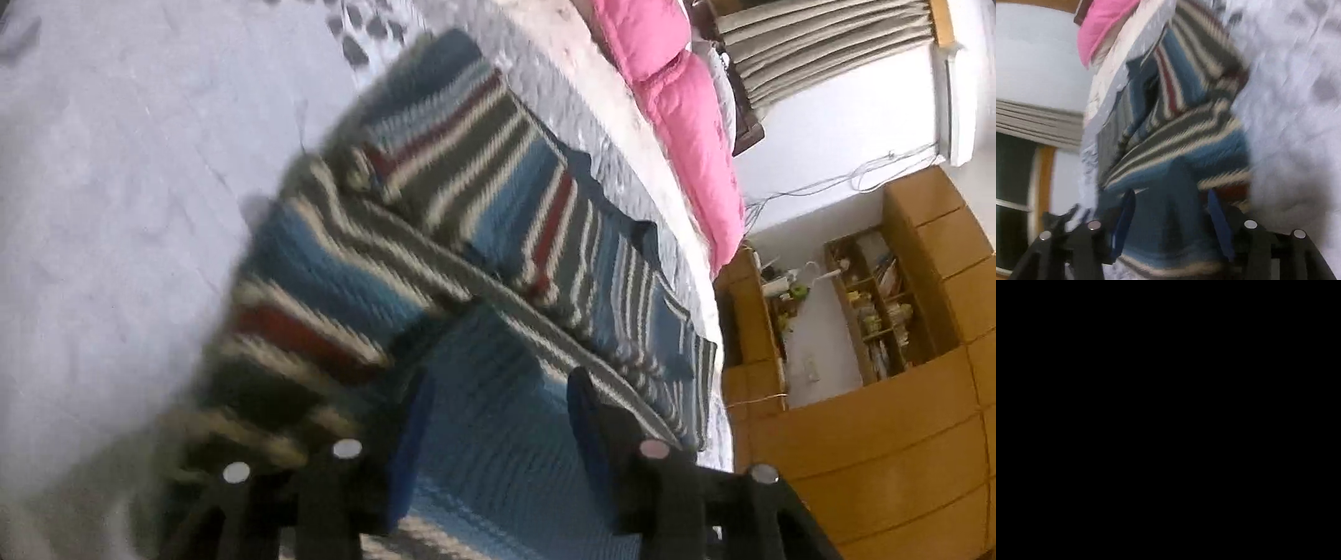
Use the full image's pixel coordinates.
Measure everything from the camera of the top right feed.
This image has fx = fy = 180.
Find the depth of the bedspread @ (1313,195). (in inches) Depth: 2.8 inches.
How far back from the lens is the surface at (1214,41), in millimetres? Estimated at 147 millimetres.
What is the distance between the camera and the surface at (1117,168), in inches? Around 14.5 inches.
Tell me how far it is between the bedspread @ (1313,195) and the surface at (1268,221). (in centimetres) Looks like 3.5 centimetres.
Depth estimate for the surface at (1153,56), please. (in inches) Approximately 11.3 inches.
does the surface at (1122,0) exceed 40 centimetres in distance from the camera Yep
